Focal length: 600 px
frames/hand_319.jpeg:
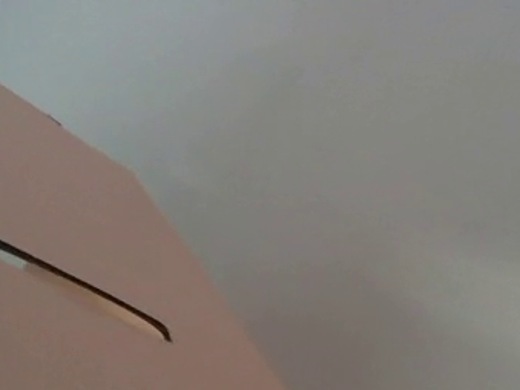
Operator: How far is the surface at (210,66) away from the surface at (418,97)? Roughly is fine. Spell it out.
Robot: One hundred forty-five millimetres
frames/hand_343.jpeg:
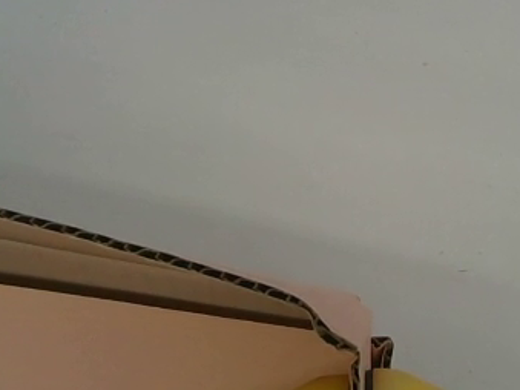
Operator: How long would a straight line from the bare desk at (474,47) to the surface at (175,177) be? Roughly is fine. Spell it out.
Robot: One hundred seventy-five millimetres
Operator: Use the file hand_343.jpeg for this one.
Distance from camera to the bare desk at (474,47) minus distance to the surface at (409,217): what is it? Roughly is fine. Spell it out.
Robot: Sixty-six millimetres
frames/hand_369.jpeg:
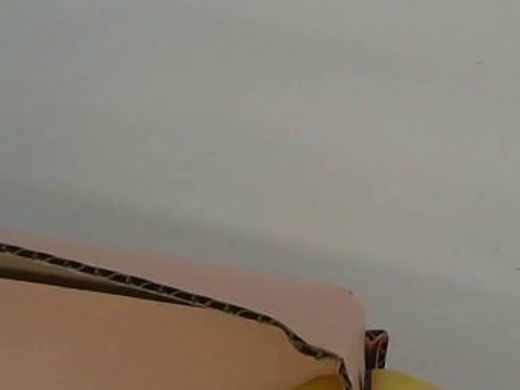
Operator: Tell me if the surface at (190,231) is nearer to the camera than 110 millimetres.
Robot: No
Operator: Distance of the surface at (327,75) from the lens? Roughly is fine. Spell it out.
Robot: Three hundred four millimetres
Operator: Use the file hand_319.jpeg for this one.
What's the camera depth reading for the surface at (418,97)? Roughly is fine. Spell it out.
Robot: Two hundred fifty millimetres
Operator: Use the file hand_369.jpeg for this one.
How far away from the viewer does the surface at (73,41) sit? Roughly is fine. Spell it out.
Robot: Three hundred thirty-eight millimetres
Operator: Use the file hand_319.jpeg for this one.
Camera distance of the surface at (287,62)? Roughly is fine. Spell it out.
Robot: Three hundred twelve millimetres
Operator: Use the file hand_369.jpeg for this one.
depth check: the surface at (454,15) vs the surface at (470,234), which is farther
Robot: The surface at (454,15)
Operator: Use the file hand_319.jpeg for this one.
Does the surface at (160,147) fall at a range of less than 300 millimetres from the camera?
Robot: No
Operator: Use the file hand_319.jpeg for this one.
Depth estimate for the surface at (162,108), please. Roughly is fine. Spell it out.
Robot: Three hundred seventy-four millimetres
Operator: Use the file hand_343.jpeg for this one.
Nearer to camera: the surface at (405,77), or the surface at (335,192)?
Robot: The surface at (335,192)
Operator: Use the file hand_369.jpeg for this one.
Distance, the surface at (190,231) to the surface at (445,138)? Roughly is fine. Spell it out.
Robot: One hundred twenty-two millimetres
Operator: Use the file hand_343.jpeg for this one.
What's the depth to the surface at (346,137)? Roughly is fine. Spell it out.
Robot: Two hundred seventy-eight millimetres
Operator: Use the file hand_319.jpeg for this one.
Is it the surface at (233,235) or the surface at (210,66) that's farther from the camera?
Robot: The surface at (210,66)
